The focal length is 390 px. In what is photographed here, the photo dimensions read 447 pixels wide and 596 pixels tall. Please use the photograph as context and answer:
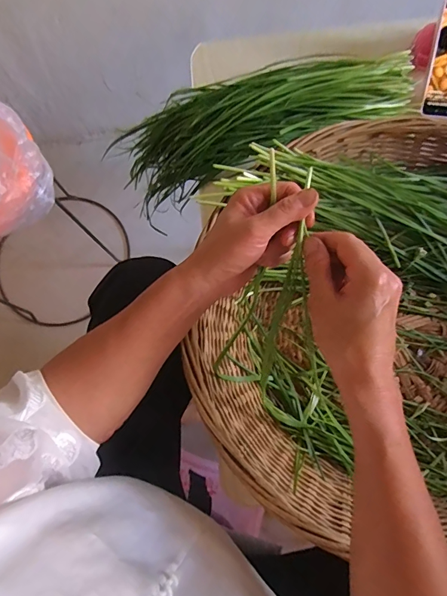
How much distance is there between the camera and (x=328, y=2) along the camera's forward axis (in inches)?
33.64

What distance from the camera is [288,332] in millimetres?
501

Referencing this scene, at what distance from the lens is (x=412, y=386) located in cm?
47.2

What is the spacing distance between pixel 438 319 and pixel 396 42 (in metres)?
0.477

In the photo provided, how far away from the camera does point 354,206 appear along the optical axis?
1.518ft

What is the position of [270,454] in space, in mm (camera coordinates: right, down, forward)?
(52, 173, 432)

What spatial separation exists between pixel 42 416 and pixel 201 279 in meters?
0.183

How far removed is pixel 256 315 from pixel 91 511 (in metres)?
0.286

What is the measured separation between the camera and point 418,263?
480mm

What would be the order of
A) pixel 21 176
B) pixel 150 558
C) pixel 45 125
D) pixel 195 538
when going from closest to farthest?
pixel 150 558
pixel 195 538
pixel 21 176
pixel 45 125

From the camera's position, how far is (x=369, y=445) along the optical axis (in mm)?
301

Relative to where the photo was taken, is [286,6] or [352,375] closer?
[352,375]

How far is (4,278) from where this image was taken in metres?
1.015

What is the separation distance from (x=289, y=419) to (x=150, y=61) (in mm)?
860

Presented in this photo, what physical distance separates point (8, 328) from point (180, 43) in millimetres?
768

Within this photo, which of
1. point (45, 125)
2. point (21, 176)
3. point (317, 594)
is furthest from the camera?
point (45, 125)

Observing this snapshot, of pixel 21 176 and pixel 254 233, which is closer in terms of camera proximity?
pixel 254 233

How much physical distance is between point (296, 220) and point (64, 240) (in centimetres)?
82.5

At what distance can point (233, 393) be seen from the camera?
451 mm

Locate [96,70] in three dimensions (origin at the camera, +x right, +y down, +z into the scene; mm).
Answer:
(-288, -517, 890)

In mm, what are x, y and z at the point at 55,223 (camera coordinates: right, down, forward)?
(-423, -188, 989)

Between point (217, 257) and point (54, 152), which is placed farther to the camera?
point (54, 152)

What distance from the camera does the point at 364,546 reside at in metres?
0.312
